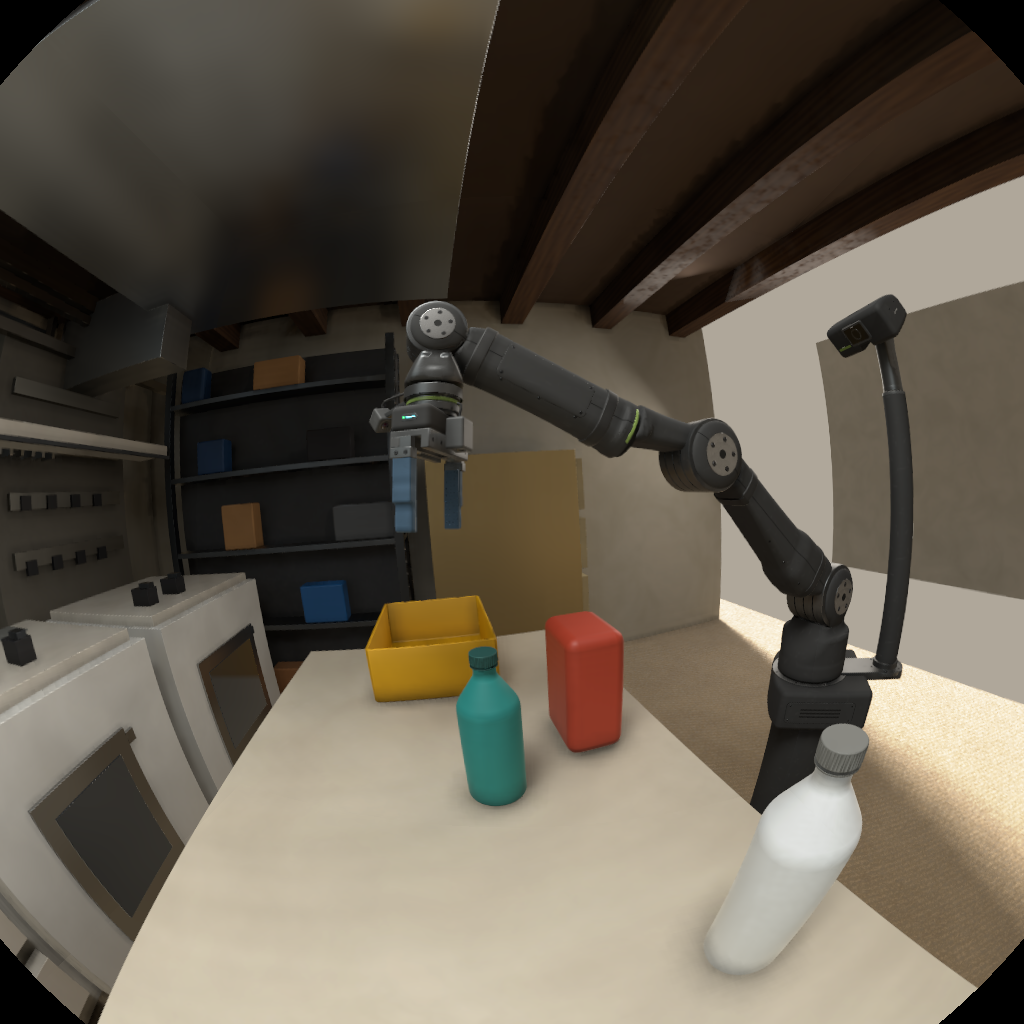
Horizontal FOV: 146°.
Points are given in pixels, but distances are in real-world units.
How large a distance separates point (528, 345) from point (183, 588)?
257.5 centimetres

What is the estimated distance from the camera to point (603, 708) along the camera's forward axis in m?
0.524

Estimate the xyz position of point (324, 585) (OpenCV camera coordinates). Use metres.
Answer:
(-1.040, 0.408, 2.039)

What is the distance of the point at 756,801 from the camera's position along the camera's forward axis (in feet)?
2.143

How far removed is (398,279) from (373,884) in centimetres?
203.9

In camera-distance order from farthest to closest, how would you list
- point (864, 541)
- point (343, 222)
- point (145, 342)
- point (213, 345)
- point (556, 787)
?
1. point (864, 541)
2. point (213, 345)
3. point (145, 342)
4. point (343, 222)
5. point (556, 787)

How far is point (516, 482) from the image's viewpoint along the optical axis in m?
2.212

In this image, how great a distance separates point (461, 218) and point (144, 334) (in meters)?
1.669

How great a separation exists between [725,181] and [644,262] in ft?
2.635

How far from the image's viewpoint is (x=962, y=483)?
222.1cm

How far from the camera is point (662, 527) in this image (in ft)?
9.731

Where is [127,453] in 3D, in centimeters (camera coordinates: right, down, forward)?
(-194.8, -29.6, 135.6)

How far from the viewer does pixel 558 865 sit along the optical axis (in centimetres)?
31.7

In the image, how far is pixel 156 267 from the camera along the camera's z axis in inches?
37.16

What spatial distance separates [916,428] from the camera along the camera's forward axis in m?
2.750

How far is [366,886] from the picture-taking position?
0.911 ft

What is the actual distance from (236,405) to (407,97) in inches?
80.25

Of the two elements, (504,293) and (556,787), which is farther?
(504,293)

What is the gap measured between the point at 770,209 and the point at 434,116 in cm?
172.6

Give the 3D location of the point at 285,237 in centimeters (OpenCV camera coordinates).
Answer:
(-85.5, -103.6, 109.7)

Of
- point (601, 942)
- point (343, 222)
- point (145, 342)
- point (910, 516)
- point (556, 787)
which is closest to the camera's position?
point (601, 942)

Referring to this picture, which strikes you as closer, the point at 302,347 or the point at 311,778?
the point at 311,778

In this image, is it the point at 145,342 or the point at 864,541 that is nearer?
the point at 145,342
